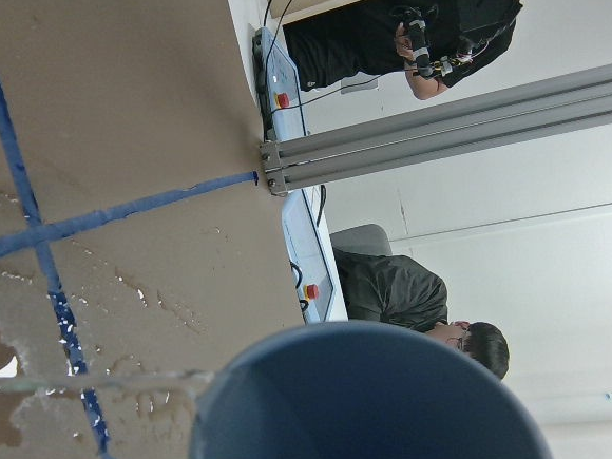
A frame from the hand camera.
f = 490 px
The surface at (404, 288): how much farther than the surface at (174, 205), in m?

1.029 m

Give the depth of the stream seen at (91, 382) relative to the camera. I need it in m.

0.278 m

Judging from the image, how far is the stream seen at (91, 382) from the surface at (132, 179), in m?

0.145 m

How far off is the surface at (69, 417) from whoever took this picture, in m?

0.260 m

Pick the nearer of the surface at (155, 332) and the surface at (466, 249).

The surface at (155, 332)

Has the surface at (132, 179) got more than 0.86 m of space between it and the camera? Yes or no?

No

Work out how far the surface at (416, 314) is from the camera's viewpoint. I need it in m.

1.469 m

